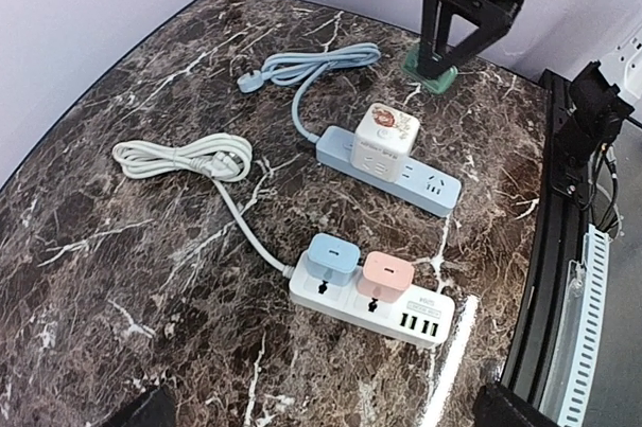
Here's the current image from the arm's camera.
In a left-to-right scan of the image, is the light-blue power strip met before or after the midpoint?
after
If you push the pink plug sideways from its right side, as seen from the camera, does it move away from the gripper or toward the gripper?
toward the gripper
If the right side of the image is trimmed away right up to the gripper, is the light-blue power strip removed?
yes
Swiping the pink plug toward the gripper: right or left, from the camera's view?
left
